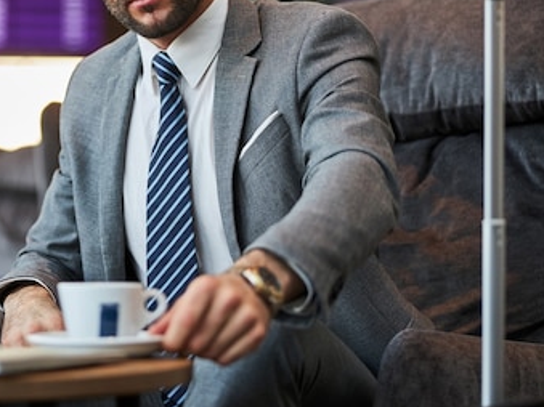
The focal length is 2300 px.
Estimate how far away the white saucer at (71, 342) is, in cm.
203.2
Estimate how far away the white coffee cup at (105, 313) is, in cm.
209.0
